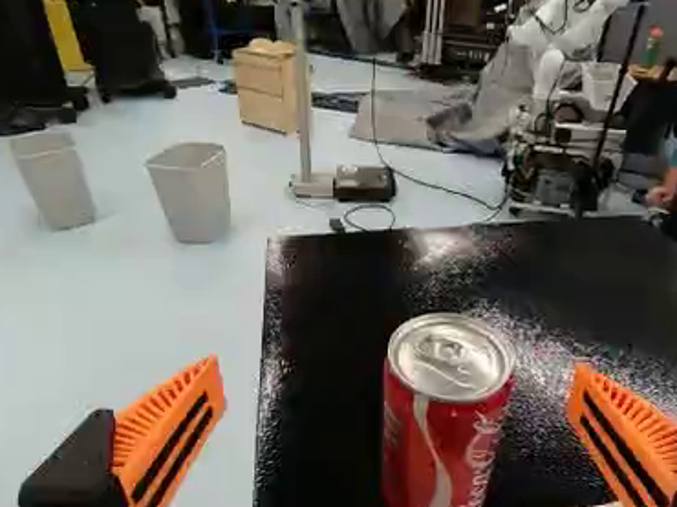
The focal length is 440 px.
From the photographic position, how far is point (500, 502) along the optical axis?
0.751 ft

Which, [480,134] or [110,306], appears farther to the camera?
[480,134]

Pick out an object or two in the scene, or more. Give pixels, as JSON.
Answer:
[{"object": "red drink can", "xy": [445, 449]}]

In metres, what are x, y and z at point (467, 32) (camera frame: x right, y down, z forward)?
(1.473, -2.512, 4.926)

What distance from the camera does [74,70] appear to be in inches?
184.92

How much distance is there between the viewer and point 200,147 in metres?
2.168

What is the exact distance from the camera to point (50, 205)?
2200 millimetres

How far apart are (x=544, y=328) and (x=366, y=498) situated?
8.22 inches

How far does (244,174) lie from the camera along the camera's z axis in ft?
9.509

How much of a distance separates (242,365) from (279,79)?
2.541 metres

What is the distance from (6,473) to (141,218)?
1422 millimetres

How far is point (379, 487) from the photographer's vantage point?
0.803 feet

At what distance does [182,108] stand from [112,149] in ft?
3.958

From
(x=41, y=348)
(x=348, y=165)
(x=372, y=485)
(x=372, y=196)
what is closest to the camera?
(x=372, y=485)

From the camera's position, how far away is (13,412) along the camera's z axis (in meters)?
1.326

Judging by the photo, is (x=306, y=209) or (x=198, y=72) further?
(x=198, y=72)

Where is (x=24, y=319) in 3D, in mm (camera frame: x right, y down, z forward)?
(-1090, 237, 1691)

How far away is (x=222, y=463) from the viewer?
1.152 meters
